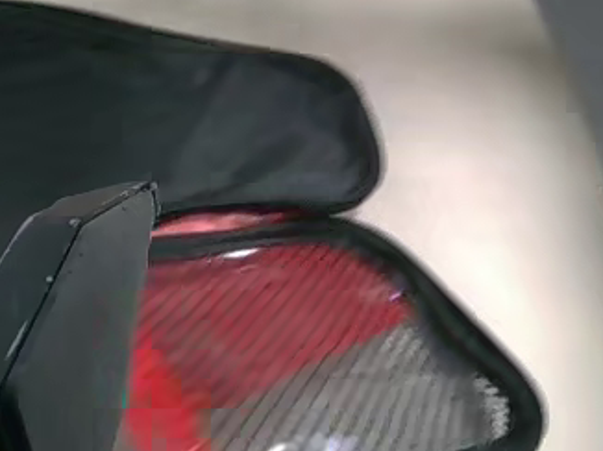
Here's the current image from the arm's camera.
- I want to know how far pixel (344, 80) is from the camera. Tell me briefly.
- Estimated at 33.4 centimeters.
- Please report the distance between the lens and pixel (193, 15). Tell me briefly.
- I'd estimate 37.9 centimeters.
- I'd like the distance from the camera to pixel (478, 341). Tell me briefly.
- Its depth is about 23.4 centimeters.
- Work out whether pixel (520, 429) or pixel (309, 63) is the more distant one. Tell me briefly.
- Pixel (309, 63) is deeper.
